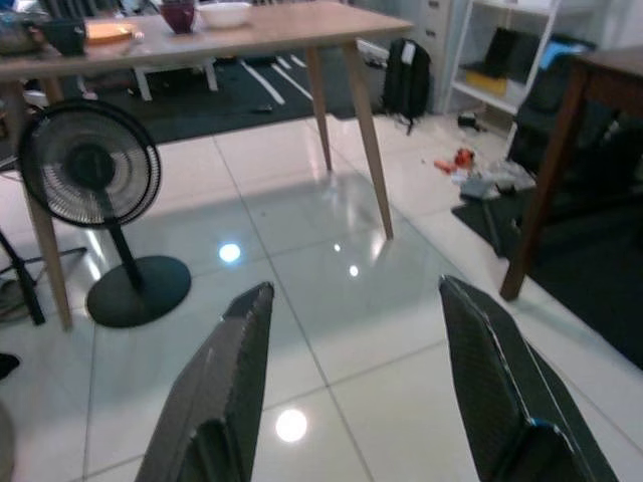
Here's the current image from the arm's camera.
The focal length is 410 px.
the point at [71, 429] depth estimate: 88.8 centimetres
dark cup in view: true
